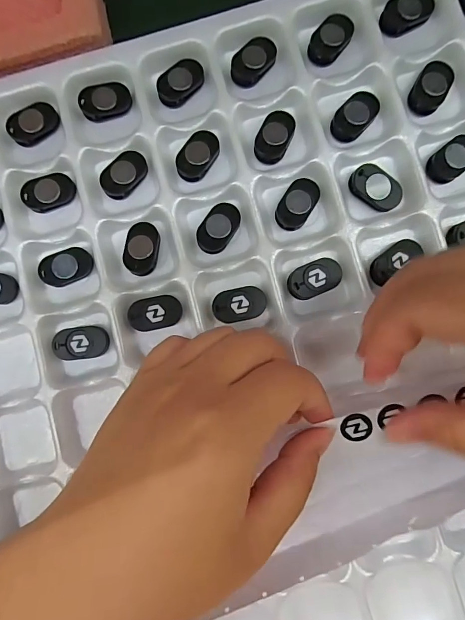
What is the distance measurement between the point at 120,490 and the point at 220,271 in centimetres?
12.0

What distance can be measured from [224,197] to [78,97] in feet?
0.329

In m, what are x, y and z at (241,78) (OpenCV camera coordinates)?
(0.005, -0.130, 0.217)

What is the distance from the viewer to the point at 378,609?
19.9cm

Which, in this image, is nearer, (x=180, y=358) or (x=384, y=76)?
(x=180, y=358)

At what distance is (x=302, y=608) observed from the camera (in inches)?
8.01

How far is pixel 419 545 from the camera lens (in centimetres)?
19.4

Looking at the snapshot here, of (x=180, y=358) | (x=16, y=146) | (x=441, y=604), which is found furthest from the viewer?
(x=16, y=146)

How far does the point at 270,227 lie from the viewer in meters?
0.215

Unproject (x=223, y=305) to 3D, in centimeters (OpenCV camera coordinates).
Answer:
(-0.5, -0.2, 20.7)

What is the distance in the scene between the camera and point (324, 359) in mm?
206

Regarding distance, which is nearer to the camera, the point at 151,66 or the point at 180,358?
the point at 180,358

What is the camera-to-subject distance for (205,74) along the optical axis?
0.726ft

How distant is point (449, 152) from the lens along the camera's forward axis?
20.6 cm

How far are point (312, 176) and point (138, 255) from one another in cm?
10.5

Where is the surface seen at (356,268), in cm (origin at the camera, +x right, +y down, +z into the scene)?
(6.5, -2.2, 20.3)

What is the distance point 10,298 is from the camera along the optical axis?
0.219 m

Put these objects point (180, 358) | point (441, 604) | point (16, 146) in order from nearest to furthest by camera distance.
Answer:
point (180, 358) < point (441, 604) < point (16, 146)

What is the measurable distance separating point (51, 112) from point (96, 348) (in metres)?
0.138

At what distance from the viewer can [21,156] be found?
0.224 meters

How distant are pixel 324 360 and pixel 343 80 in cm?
15.6

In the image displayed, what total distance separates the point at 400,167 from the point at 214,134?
10.4 centimetres

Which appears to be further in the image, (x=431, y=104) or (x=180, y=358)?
(x=431, y=104)
